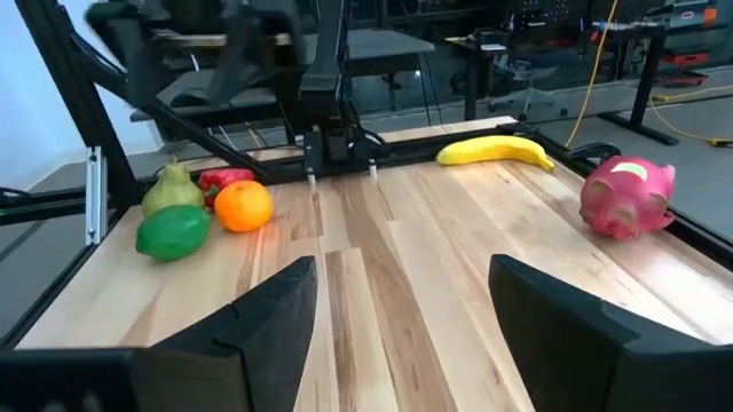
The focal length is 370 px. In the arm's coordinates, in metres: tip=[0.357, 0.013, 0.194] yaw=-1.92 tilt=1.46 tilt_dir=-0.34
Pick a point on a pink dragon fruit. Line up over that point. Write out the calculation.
Pink dragon fruit: at (630, 184)
Going straight down, the gripper lands: below the picture
Gap right in the picture ≈ 0.252 m
Gap up in the picture ≈ 0.273 m
Picture right, in the arm's axes = (cos(yaw), sin(yaw)) = (cos(-1.92), sin(-1.92)) = (-0.342, -0.940)
Picture up, in the arm's axes = (-sin(yaw), cos(yaw)) = (0.940, -0.342)
Move = gap right × picture right + gap up × picture up = 0.252 × (-0.342, -0.940) + 0.273 × (0.940, -0.342) = (0.170, -0.330) m
Goal = tip + move = (0.357, 0.013) + (0.170, -0.330) = (0.527, -0.317) m
Distance to move = √(0.170² + (-0.330)²) = 0.371 m
Lined up already (within 0.02 m)? 0.371 ≥ 0.02, so no
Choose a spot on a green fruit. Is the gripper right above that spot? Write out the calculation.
Green fruit: at (174, 230)
Going straight down, the gripper lands: below the picture
Gap right in the picture ≈ -0.269 m
Gap up in the picture ≈ 0.298 m
Picture right, in the arm's axes = (cos(yaw), sin(yaw)) = (cos(-1.92), sin(-1.92)) = (-0.342, -0.940)
Picture up, in the arm's axes = (-sin(yaw), cos(yaw)) = (0.940, -0.342)
Move = gap right × picture right + gap up × picture up = -0.269 × (-0.342, -0.940) + 0.298 × (0.940, -0.342) = (0.372, 0.151) m
Goal = tip + move = (0.357, 0.013) + (0.372, 0.151) = (0.729, 0.164) m
Distance to move = √(0.372² + 0.151²) = 0.401 m
Lined up (within 0.02 m)? 0.401 ≥ 0.02, so no
